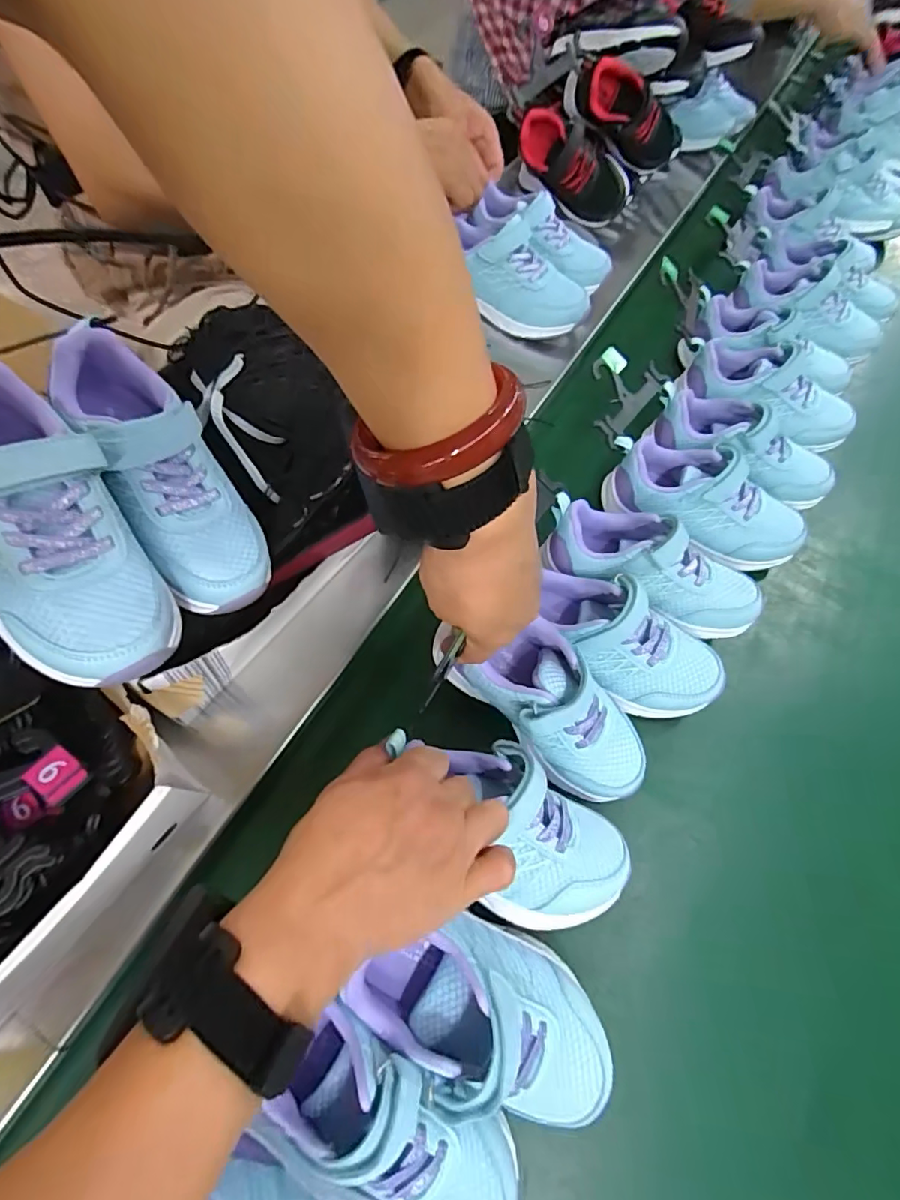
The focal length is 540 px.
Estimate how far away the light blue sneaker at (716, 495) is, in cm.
48.2
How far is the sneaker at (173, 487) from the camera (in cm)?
32.2
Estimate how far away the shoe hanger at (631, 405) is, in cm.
48.6
